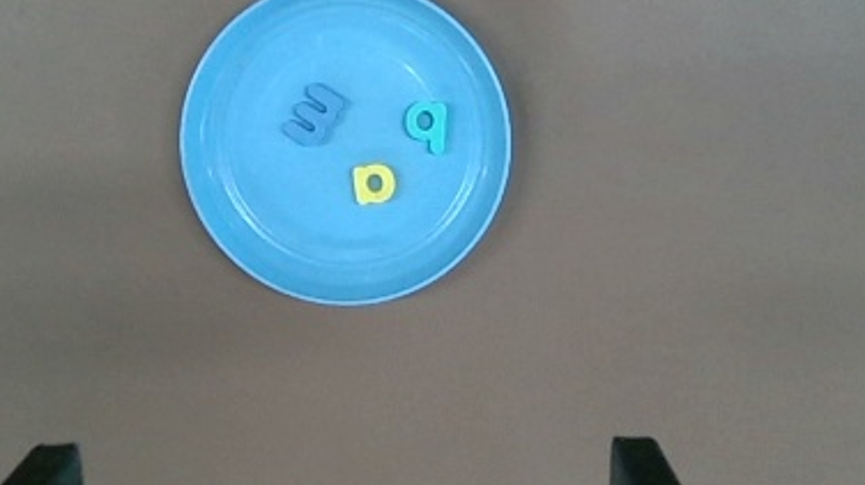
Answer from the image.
In the tool frame, the blue plate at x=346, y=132 is offset from the fingertips by 2.8cm to the left, 2.1cm up and 39.1cm forward.
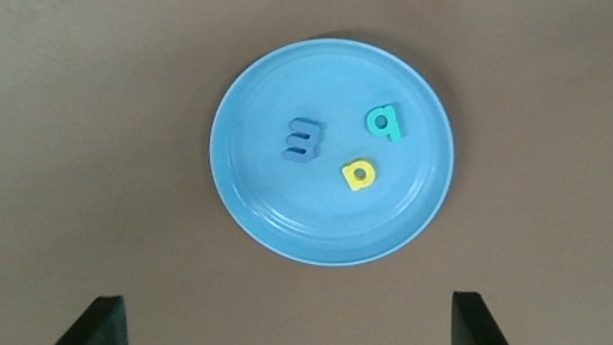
In the tool frame, the blue plate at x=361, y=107 is offset from the fingertips by 3.8cm to the right, 2.7cm up and 29.3cm forward.
